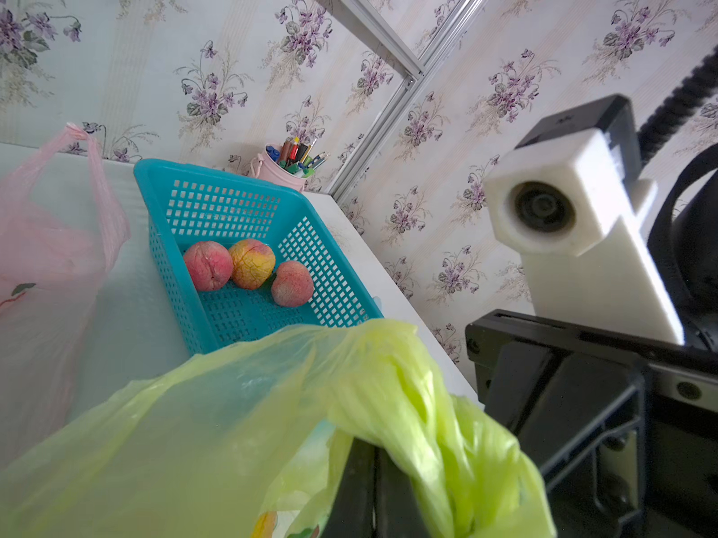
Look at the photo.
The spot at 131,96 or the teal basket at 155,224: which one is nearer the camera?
the teal basket at 155,224

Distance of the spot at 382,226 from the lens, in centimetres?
89.6 centimeters

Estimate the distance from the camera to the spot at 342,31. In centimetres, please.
58.5 centimeters

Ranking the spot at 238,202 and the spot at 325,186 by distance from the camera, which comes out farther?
the spot at 325,186

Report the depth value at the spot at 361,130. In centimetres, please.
82.9 centimeters

